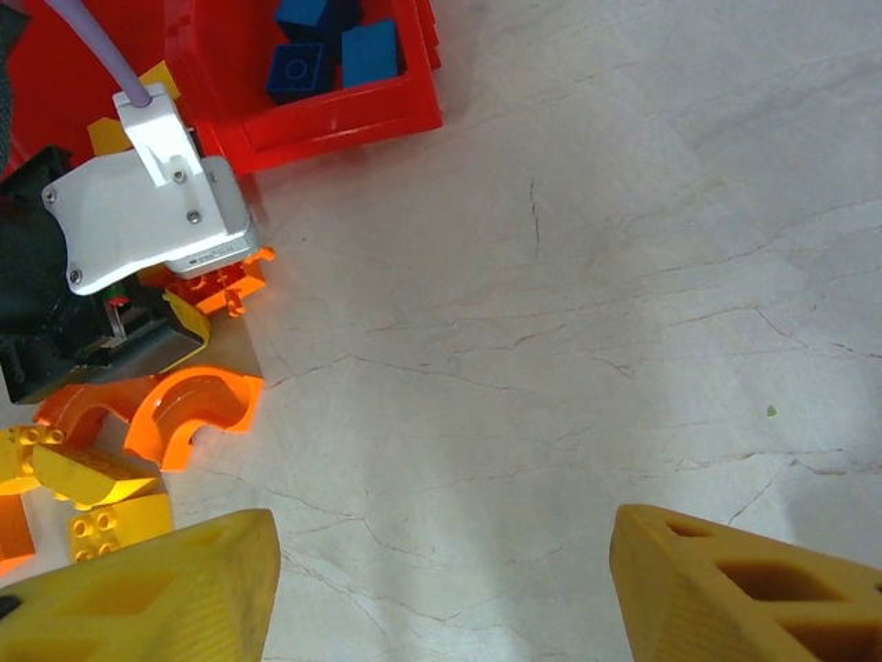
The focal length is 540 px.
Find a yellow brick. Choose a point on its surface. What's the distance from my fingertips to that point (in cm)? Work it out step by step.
Where the fingertips would meet: at (443, 537), depth ≈ 9.3 cm
Yellow brick: at (97, 476), depth ≈ 28.9 cm
Forward = object depth - fingertip depth = 28.9 - 9.3 = 19.6 cm
Right of the fingertips ≈ -18.3 cm
Down from the fingertips ≈ 4.2 cm
Straight-line distance = √(forward² + right² + down²) = √(19.6² + (-18.3)² + 4.2²) = 27.1 cm
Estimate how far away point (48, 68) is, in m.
0.326
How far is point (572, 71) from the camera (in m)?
0.298
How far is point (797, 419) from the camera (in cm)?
23.6
